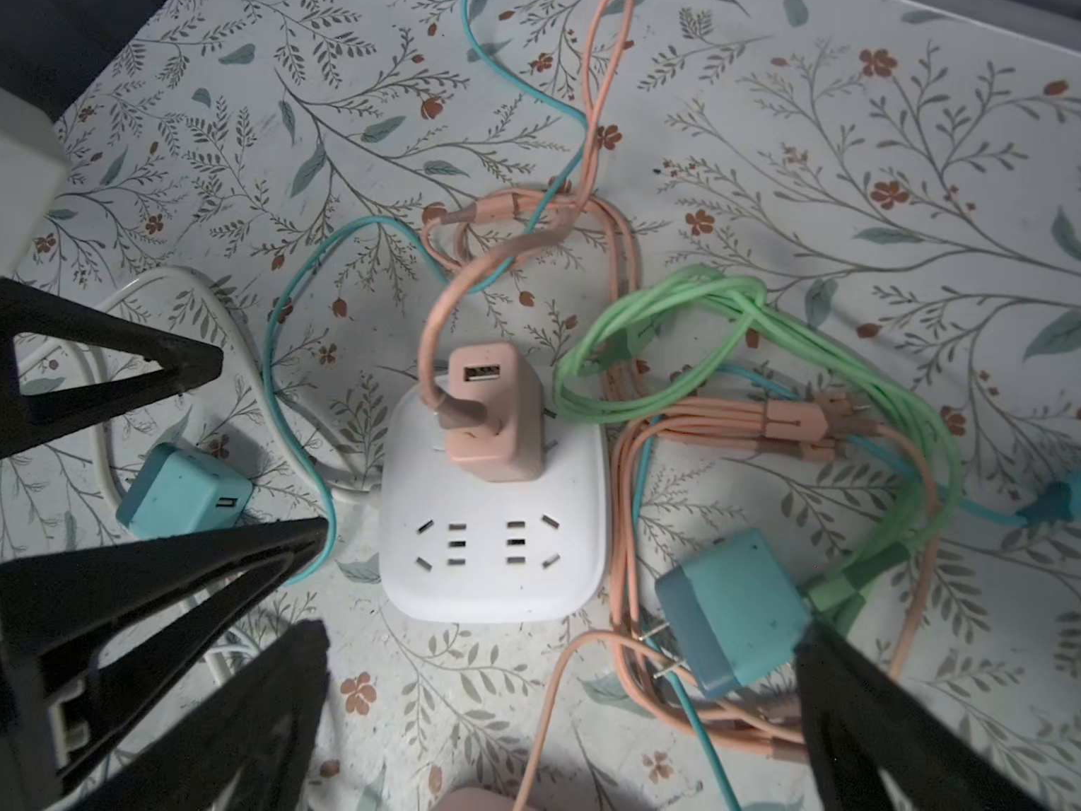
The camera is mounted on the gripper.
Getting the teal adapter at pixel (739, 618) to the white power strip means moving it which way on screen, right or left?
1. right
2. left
2
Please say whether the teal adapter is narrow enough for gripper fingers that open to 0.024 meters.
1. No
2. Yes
1
